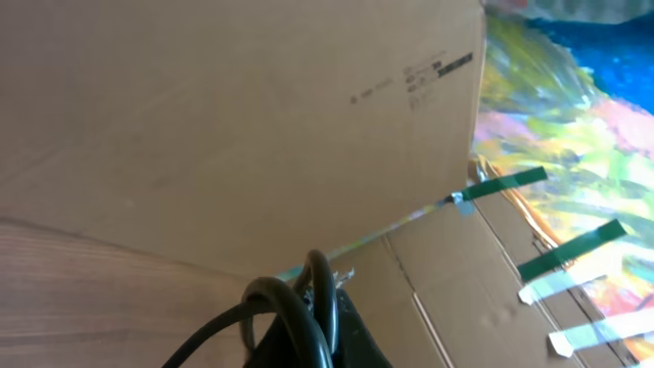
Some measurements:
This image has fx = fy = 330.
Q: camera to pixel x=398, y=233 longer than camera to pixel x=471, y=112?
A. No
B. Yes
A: B.
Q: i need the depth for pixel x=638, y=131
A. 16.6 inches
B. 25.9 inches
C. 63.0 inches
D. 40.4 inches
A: D.
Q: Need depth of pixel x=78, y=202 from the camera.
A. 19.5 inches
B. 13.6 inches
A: A.
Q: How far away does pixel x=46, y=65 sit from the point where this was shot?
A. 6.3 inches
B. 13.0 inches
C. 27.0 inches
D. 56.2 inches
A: B.
